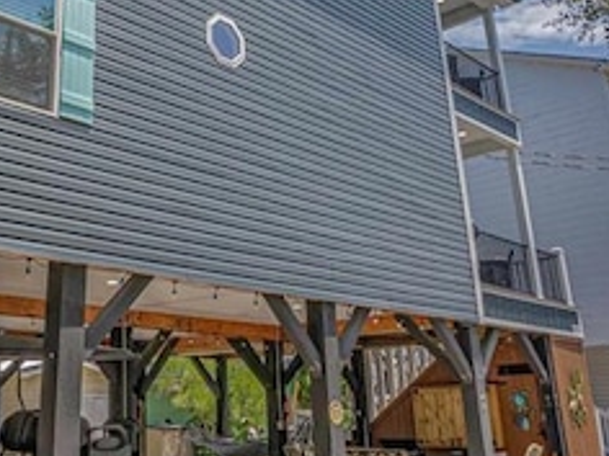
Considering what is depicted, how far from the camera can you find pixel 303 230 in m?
8.77

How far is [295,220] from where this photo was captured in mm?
8679

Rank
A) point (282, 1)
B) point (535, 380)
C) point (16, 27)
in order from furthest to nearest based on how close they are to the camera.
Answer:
point (535, 380) → point (282, 1) → point (16, 27)

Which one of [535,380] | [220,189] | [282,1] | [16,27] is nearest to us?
[16,27]

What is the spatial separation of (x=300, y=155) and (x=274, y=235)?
43.8 inches

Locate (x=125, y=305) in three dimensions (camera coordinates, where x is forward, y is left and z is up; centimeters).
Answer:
(654, 155, -67)

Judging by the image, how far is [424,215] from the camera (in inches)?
433

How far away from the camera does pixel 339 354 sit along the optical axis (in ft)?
29.8

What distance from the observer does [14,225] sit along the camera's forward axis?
574cm

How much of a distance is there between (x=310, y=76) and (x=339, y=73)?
0.65 m

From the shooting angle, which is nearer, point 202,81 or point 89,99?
point 89,99

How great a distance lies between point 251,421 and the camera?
2245 centimetres

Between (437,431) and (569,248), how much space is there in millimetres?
7971

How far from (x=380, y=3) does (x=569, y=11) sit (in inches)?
95.9

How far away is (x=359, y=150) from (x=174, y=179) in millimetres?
3358

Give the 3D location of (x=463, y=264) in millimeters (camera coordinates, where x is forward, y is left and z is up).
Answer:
(11592, -2088, -422)

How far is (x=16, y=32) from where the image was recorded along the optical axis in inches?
240

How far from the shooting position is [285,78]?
29.4 ft

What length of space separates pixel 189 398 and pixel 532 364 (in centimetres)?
1219

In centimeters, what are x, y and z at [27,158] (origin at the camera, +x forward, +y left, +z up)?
(592, 227, 55)

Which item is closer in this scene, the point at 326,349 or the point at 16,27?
the point at 16,27

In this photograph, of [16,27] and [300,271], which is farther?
[300,271]

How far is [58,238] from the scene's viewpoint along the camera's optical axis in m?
6.07
